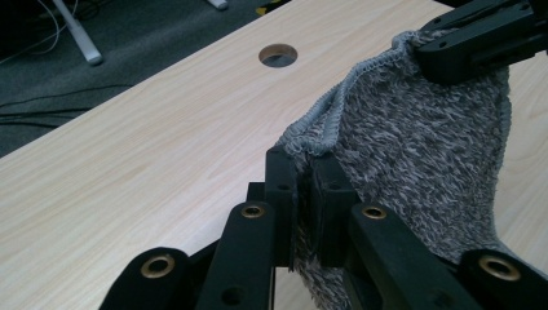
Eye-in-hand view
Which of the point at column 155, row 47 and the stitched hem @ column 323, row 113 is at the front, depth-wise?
The stitched hem @ column 323, row 113, it seems.
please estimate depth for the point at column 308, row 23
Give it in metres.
0.397 m or so.
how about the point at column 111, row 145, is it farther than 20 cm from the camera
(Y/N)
Y
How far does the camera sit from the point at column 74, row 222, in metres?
About 0.241 m from the camera.
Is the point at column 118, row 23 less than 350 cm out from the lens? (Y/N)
Y
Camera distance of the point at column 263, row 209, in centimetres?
It's roughly 7.1 cm from the lens.
